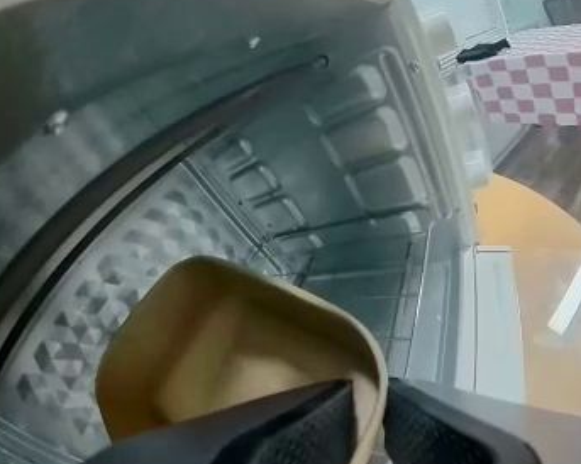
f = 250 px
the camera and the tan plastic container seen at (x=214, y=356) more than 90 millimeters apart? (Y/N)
Y
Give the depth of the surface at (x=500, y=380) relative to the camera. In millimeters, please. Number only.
122
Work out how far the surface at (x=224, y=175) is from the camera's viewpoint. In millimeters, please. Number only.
285
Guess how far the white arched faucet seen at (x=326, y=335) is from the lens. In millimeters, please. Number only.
No white arched faucet in view
